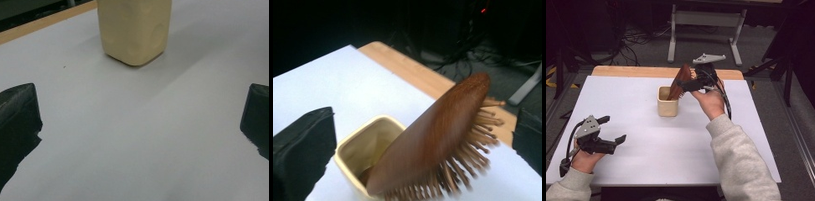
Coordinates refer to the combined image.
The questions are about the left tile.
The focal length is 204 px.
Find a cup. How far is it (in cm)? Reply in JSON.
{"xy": [134, 21], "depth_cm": 24.4}
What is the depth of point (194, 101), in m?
0.248
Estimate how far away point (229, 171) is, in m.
0.183
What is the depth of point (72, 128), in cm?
22.2
